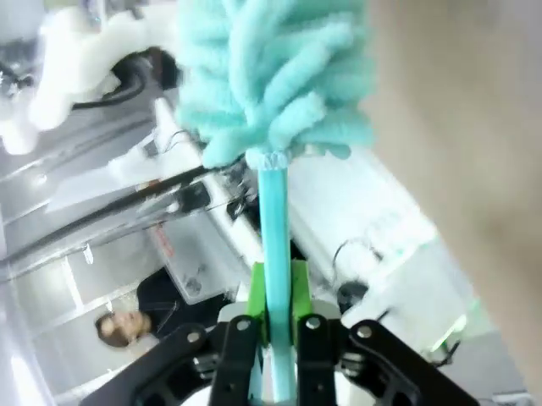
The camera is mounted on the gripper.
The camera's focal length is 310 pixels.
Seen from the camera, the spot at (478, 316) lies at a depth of thirty-eight centimetres.
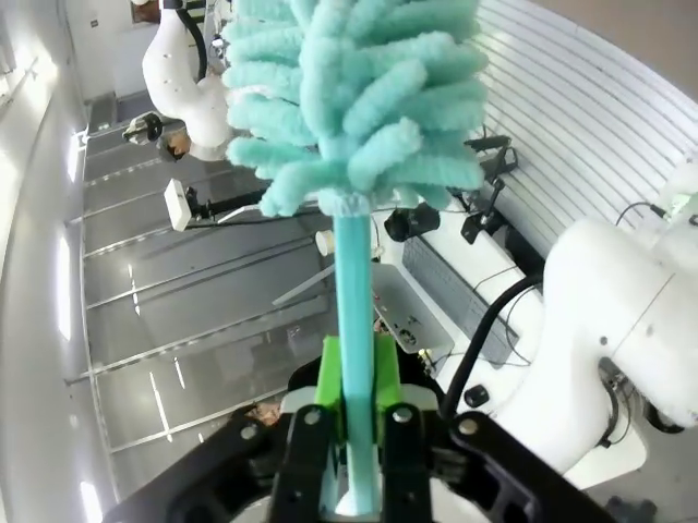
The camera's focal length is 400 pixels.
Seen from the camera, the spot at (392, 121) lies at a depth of nine centimetres.
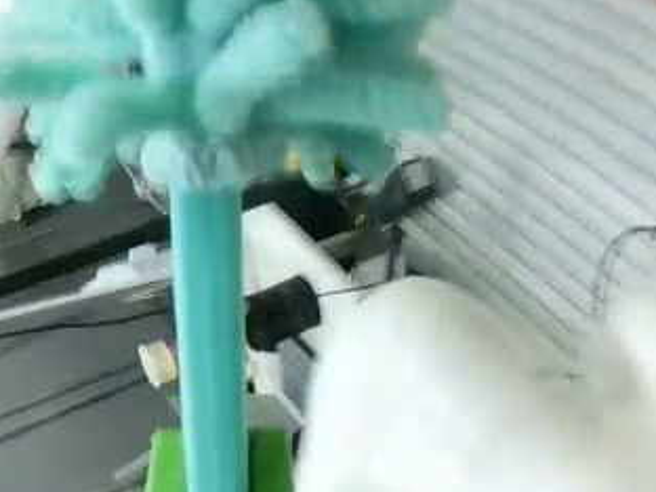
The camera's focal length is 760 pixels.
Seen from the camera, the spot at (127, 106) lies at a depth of nine centimetres.
